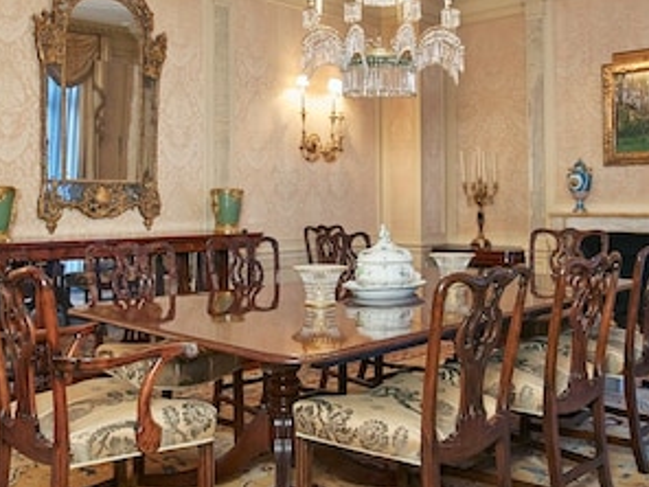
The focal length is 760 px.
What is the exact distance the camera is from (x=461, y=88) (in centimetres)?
725

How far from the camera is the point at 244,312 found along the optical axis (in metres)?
2.98

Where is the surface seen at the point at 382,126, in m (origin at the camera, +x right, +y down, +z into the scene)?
(0.56, -1.14, 7.28)

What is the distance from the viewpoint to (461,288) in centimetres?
344

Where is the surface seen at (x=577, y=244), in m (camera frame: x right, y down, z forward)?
(1.51, 0.00, 4.60)

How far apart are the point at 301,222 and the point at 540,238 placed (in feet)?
6.75

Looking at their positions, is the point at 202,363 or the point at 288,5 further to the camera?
the point at 288,5

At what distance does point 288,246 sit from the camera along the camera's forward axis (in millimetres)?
6338

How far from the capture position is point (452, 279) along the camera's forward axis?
2140 millimetres

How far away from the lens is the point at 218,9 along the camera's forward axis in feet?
18.9

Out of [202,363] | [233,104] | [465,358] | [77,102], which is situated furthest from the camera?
[233,104]

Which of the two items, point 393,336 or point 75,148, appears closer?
point 393,336

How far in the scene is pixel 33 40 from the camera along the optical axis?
4733mm

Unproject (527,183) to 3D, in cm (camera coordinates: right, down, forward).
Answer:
(180, -55, 679)

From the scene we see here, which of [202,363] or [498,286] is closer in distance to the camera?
[498,286]

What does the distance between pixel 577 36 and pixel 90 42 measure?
3.83 meters

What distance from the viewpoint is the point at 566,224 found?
608cm

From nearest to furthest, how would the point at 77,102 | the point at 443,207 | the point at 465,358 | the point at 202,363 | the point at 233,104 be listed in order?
1. the point at 465,358
2. the point at 202,363
3. the point at 77,102
4. the point at 233,104
5. the point at 443,207

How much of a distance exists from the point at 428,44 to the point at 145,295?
5.95 feet

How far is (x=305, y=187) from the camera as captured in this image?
652cm

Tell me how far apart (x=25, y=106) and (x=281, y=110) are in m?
2.21

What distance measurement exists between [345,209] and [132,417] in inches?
186

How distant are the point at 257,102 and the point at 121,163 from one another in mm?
1381
